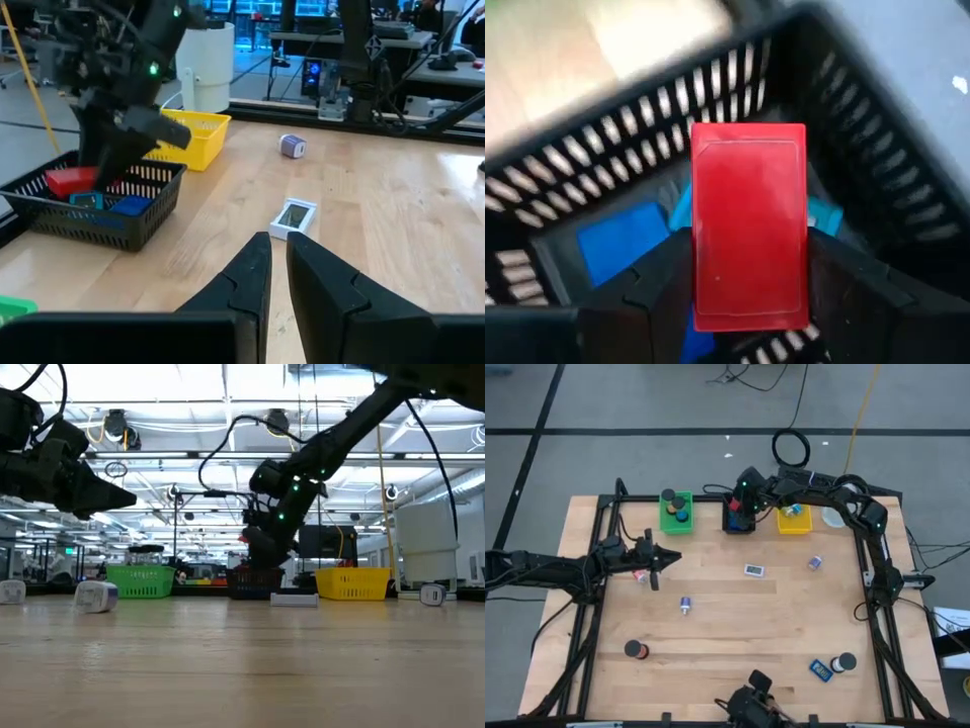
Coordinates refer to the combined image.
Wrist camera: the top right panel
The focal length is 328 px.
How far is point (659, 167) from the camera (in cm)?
14.3
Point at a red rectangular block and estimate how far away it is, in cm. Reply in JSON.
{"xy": [749, 202], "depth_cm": 9.3}
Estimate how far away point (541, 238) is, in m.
0.139
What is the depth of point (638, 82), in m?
0.104
